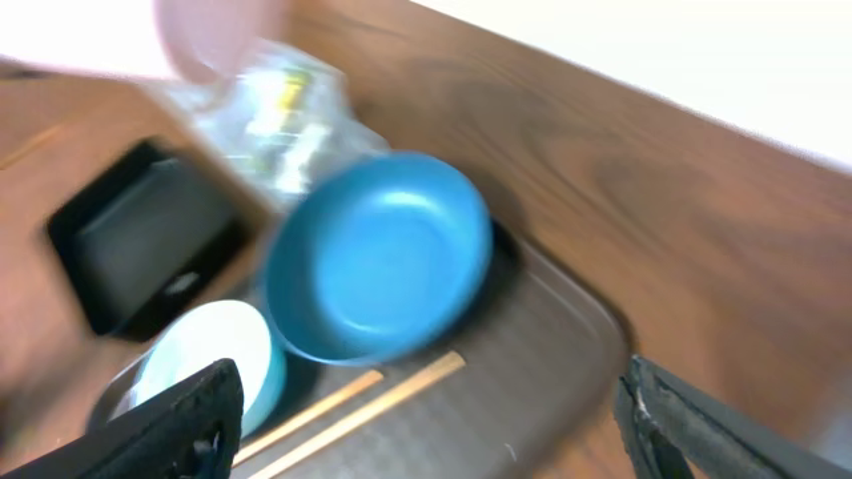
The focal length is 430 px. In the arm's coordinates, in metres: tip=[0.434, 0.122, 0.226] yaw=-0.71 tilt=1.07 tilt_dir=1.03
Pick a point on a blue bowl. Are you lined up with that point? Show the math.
Blue bowl: at (377, 265)
Going straight down, the gripper lands: below the image
Error right in the image ≈ -0.116 m
Error up in the image ≈ 0.187 m
Image right, in the arm's axes = (cos(yaw), sin(yaw)) = (cos(-0.71), sin(-0.71)) = (0.758, -0.652)
Image up, in the arm's axes = (-sin(yaw), cos(yaw)) = (0.652, 0.758)
Move = error right * image right + error up * image up = -0.116 * (0.758, -0.652) + 0.187 * (0.652, 0.758) = (0.034, 0.217) m
Target = tip + move = (0.434, 0.122) + (0.034, 0.217) = (0.468, 0.339) m
Length of the move = sqrt(0.034^2 + 0.217^2) = 0.220 m
Lined up (within 0.02 m)? 0.220 >= 0.02, so no
